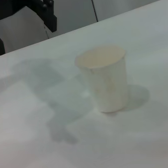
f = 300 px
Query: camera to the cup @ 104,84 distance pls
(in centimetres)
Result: The cup @ 104,84 sits about 40.4 cm away.
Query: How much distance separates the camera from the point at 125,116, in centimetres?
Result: 42.3 cm.
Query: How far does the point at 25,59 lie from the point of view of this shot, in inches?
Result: About 27.6 in from the camera.
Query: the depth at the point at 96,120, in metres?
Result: It's roughly 0.430 m from the lens.
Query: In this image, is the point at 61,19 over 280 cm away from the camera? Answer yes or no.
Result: no
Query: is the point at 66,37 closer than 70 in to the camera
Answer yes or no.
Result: yes
